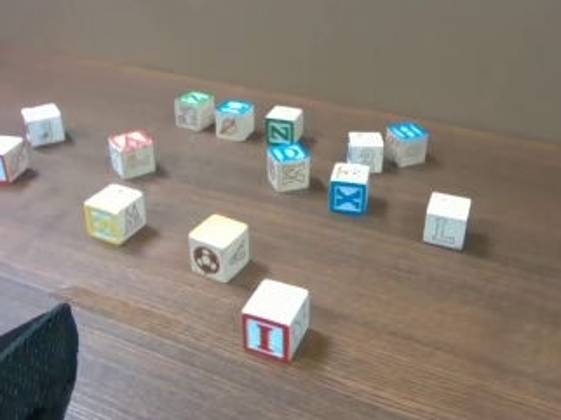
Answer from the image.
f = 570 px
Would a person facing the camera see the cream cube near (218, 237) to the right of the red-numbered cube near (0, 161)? no
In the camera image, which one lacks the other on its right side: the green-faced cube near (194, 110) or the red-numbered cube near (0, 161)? the green-faced cube
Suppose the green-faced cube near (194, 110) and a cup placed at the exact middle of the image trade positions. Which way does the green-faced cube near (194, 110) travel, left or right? right
